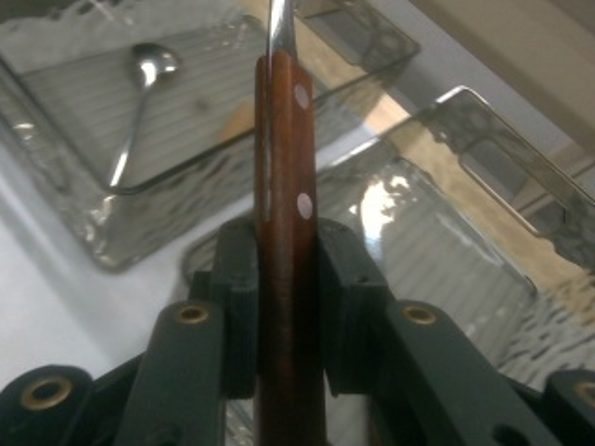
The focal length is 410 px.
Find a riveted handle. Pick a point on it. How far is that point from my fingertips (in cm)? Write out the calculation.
Where the fingertips would meet: at (278, 247), depth ≈ 11.2 cm
Riveted handle: at (285, 186), depth ≈ 7.8 cm
Ahead = object depth - fingertip depth = 7.8 - 11.2 = -3.4 cm
Right of the fingertips ≈ -0.1 cm
Down from the fingertips ≈ -1.4 cm
Distance = √(ahead² + right² + down²) = √((-3.4)² + (-0.1)² + (-1.4)²) = 3.7 cm
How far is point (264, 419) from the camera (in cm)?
7.3
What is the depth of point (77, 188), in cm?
17.0
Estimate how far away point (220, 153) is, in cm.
17.9
